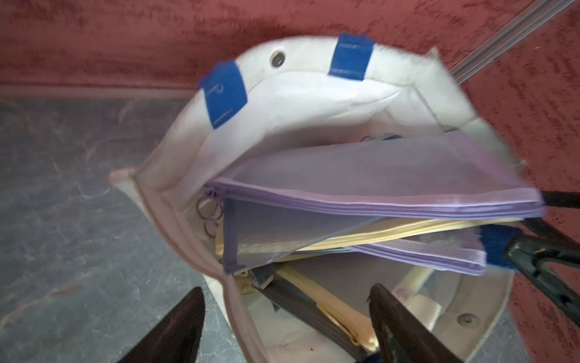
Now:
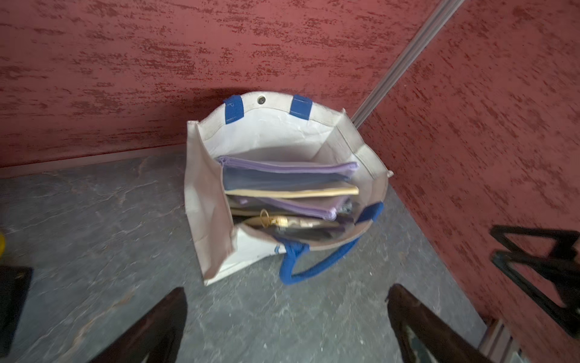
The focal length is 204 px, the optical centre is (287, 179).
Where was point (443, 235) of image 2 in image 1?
[522, 284]
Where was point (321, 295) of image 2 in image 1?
hidden
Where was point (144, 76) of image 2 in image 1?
out of view
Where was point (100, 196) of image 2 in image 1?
[63, 143]
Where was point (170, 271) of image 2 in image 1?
[133, 261]
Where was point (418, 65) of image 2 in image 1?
out of view
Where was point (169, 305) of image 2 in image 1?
on the gripper
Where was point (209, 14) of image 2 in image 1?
out of view
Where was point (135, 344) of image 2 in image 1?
on the gripper
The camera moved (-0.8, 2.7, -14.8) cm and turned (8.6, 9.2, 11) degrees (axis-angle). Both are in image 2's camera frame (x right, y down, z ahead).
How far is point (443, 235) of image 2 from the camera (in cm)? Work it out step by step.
Same point in image 1: (522, 284)
Lens distortion: small, but non-square pixels can throw off triangulation
Estimated depth ≈ 66.7 cm
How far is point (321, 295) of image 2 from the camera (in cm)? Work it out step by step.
Same point in image 1: hidden, so can't triangulate
Estimated depth ≈ 44.0 cm
